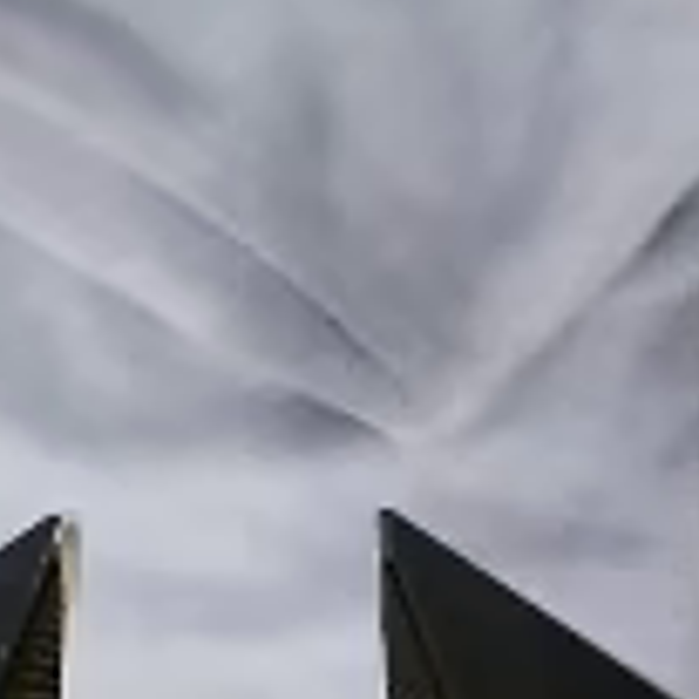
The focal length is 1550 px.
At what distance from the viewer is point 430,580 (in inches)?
5.84

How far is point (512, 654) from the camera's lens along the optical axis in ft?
0.429

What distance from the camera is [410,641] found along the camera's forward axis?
14.7 cm

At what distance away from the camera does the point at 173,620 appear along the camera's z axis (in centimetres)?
25.8
